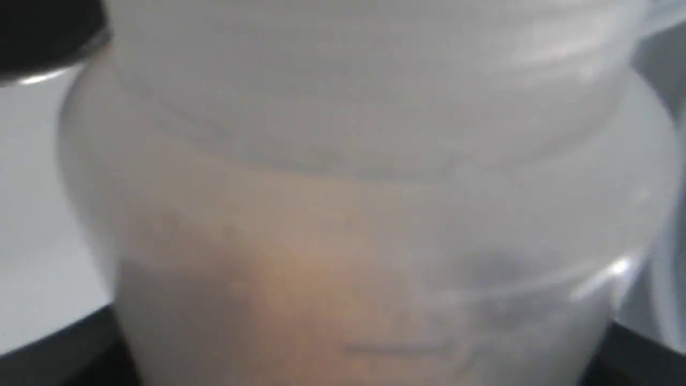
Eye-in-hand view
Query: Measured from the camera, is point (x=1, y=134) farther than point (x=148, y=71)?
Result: No.
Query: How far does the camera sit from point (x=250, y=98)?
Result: 278 mm.
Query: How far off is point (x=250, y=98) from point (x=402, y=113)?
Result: 91 mm.
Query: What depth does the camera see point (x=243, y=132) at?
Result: 274 mm.
